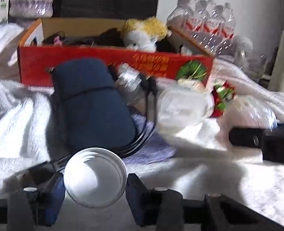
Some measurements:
<question>Does the camera see the round white lid located at [90, 171] from a shorter distance than the point at [65, 31]?
[1] Yes [2] No</question>
<answer>1</answer>
<question>Find the real distance, not the image one, between the point at [129, 131] and the point at [65, 31].
[1] 39.3 centimetres [2] 18.4 centimetres</question>
<answer>1</answer>
<question>Could you estimate how far the point at [185, 184] is from the camera?
[1] 21.0 centimetres [2] 39.4 centimetres</question>
<answer>1</answer>
<question>closer to camera: the point at [30, 16] or the point at [120, 52]?
[1] the point at [30, 16] [2] the point at [120, 52]</question>
<answer>2</answer>
<question>Estimate depth: the point at [193, 144].
[1] 12.0 centimetres [2] 25.2 centimetres</question>
<answer>2</answer>
